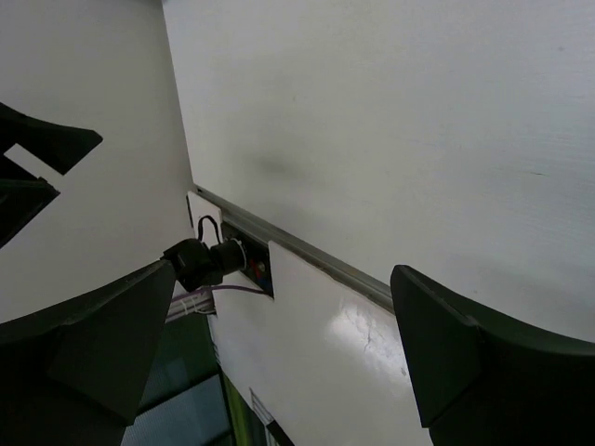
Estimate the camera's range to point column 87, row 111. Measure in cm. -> 75.4
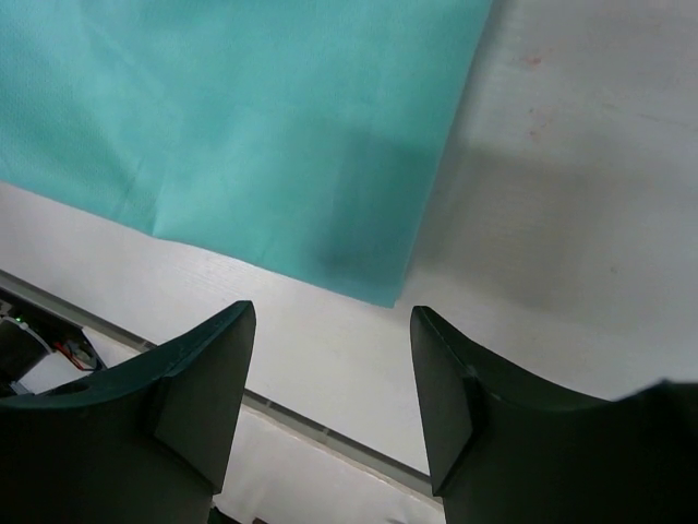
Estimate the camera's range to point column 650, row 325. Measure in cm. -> 15.7
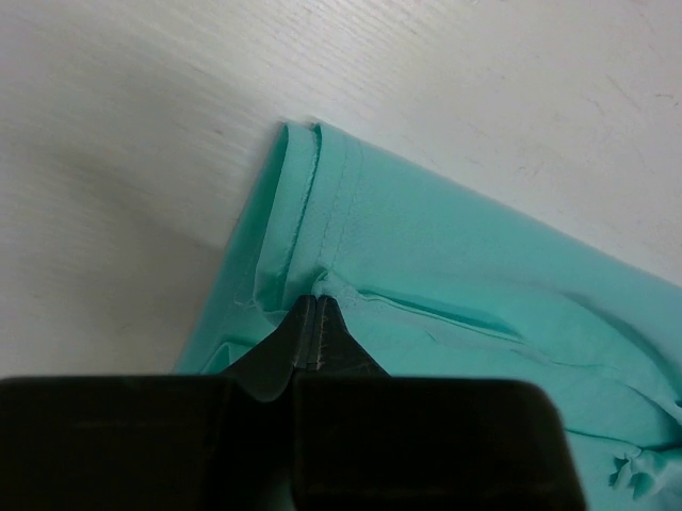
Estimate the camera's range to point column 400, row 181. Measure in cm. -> 16.7
